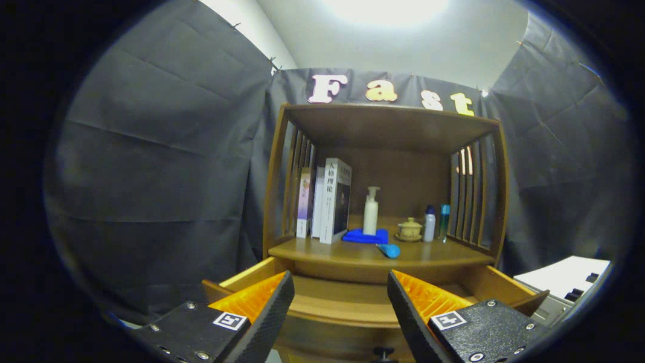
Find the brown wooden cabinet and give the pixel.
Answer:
(386, 128)

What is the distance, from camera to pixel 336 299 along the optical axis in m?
0.36

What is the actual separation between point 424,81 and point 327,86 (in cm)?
79.4

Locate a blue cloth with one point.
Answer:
(359,237)

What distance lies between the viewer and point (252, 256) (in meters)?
1.01

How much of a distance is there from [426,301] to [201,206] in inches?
39.78

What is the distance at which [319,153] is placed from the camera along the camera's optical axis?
77.8 centimetres

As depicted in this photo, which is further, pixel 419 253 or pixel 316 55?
pixel 316 55

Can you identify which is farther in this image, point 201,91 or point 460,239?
point 201,91

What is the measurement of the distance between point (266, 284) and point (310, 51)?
2.94 meters

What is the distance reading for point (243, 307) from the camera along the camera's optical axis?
0.280 ft

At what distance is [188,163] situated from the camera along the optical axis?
2.595 feet

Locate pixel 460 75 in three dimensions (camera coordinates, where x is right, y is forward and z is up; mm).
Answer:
(1598, 1593, 1514)

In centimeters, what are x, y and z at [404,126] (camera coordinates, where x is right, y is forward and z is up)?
(21.2, 46.9, 16.8)

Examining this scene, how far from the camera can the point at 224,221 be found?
928 millimetres

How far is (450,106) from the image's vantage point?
3.795 feet

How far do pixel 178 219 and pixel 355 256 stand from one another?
0.80 metres

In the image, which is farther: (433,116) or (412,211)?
(412,211)

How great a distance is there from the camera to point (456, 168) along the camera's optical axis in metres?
0.60
